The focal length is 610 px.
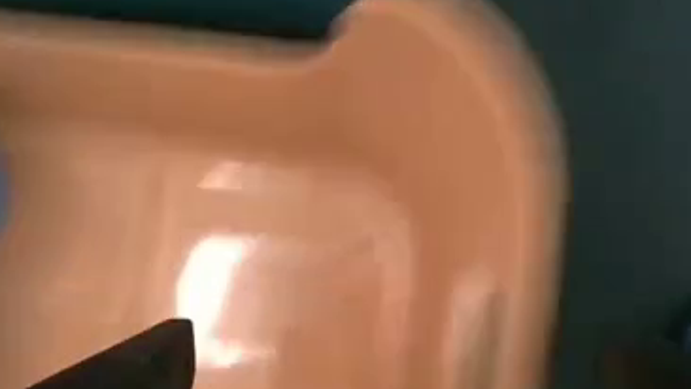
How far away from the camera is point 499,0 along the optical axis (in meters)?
0.257

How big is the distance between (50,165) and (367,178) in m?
0.129

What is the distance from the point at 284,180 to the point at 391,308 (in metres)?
0.065

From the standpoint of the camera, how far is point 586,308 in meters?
0.230

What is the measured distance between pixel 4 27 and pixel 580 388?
0.230 metres

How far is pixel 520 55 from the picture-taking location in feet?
0.827

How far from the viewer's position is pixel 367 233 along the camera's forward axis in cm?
23.5

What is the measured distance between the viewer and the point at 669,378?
0.083 metres

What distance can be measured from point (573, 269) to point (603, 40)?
0.093 metres

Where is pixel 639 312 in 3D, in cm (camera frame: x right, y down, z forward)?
(11.1, 4.5, 22.9)

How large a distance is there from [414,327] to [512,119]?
0.103 meters

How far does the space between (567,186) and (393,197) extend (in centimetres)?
6.9

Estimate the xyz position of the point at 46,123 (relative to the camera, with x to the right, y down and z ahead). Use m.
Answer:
(-0.118, -0.028, 0.242)

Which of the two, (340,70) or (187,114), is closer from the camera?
(340,70)

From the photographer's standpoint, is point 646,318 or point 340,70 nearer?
point 340,70

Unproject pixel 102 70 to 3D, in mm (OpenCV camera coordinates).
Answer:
(-79, -40, 200)

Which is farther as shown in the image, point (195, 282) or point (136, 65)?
point (195, 282)

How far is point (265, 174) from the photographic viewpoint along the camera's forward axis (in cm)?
24.3

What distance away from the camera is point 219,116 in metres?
0.220

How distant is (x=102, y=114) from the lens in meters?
0.231

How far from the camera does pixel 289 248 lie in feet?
0.778
